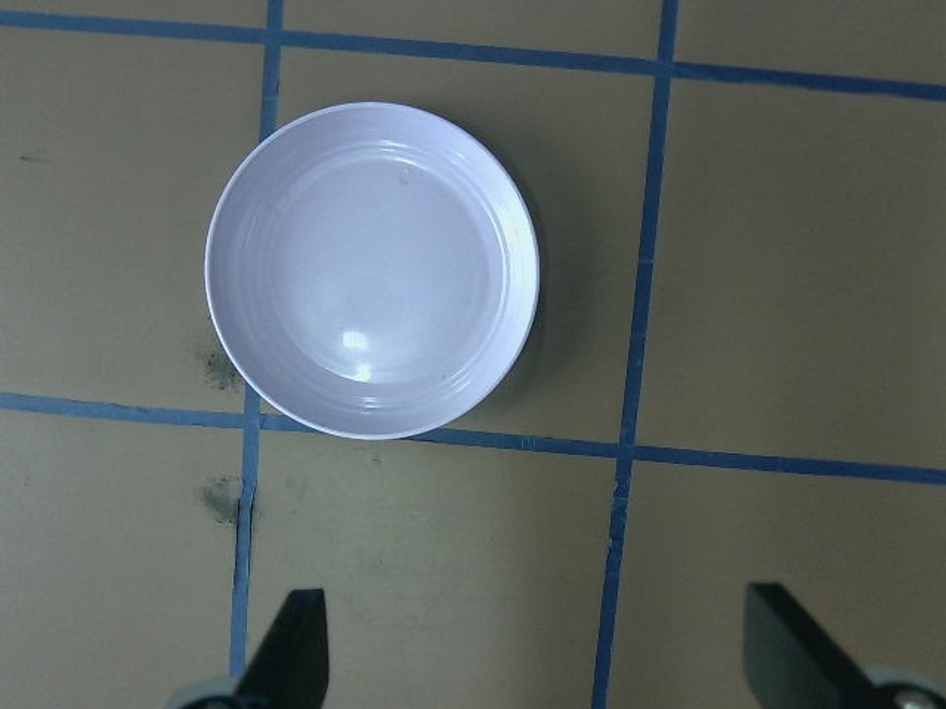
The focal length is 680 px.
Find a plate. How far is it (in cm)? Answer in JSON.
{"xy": [373, 262], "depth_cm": 42.7}
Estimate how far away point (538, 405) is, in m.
0.436
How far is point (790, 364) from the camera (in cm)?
43.2
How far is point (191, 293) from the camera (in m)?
0.434
